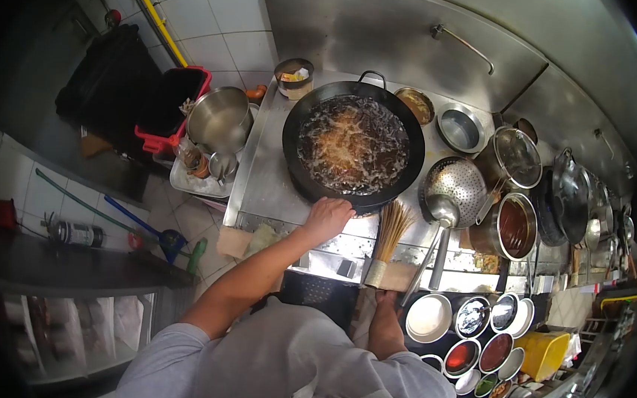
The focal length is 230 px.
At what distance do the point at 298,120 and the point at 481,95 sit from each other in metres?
0.91

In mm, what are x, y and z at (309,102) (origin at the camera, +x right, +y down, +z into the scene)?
(-29, -301, 669)

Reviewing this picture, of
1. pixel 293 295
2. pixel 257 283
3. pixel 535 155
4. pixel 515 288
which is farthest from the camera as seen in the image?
pixel 293 295

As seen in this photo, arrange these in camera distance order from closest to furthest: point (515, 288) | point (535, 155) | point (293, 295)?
point (535, 155), point (515, 288), point (293, 295)

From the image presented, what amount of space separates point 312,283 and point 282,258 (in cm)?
101.7

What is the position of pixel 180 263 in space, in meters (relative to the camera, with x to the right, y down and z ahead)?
(-0.966, 0.459, 1.347)

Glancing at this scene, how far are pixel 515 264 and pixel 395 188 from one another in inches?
27.62

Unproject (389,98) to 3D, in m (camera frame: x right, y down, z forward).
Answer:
(0.244, -0.347, 0.714)

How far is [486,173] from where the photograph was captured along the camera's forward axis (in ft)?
2.16

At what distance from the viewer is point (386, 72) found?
1.02m

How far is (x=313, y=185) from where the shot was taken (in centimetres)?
66.9

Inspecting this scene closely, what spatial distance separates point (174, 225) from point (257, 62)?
1260 millimetres

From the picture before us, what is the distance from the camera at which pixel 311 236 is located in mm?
491

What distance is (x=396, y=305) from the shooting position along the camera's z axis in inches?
27.54

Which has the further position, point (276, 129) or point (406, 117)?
point (276, 129)

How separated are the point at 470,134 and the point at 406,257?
0.64 m

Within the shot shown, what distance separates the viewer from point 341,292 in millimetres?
1371

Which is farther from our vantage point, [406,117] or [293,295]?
[293,295]

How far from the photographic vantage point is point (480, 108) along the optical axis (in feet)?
2.82

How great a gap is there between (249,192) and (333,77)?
645 mm

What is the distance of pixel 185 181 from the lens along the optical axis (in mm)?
871

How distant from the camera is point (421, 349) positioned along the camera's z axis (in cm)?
60.4

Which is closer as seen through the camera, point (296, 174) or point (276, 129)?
point (296, 174)
